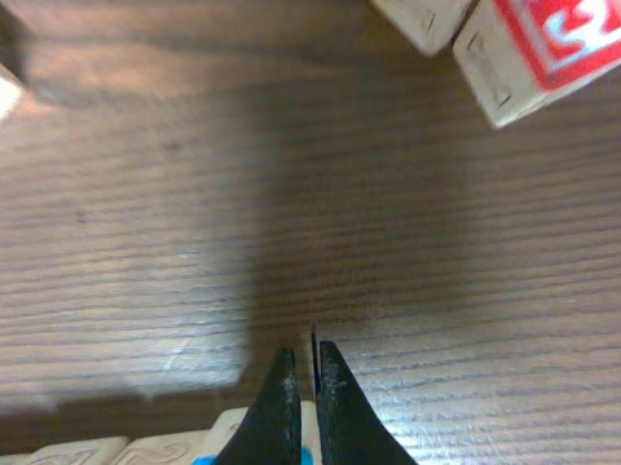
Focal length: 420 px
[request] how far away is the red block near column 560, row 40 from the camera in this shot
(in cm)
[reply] Around 10.0 centimeters
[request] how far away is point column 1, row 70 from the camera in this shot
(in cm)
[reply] Around 13.1 centimeters
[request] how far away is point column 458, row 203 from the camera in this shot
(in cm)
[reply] Around 13.0 centimeters
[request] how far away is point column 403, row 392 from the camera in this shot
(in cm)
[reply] Around 12.8 centimeters
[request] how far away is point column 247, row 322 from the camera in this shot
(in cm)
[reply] Around 13.1 centimeters
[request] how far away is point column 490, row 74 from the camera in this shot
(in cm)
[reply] Around 11.7 centimeters
